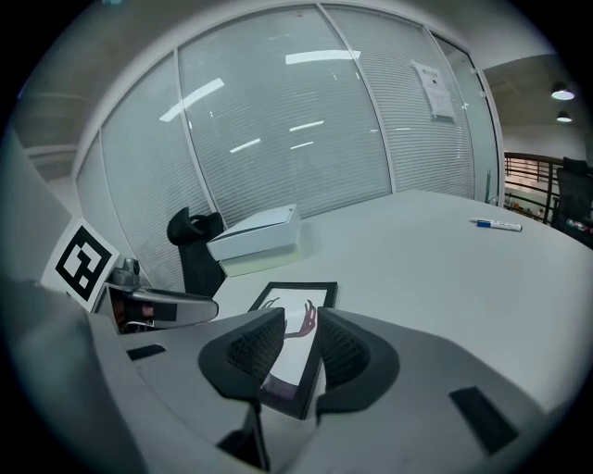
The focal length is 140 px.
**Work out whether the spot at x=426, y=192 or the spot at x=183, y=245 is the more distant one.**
the spot at x=183, y=245

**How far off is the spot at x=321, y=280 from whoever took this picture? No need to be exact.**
about 290 mm

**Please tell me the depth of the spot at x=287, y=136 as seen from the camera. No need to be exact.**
about 679 mm

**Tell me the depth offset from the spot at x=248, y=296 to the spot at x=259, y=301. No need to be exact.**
about -44 mm

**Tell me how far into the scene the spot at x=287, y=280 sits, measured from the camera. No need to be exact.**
about 325 mm

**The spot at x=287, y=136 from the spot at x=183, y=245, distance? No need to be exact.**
about 901 mm

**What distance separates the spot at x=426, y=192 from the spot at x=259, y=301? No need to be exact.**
about 989 mm

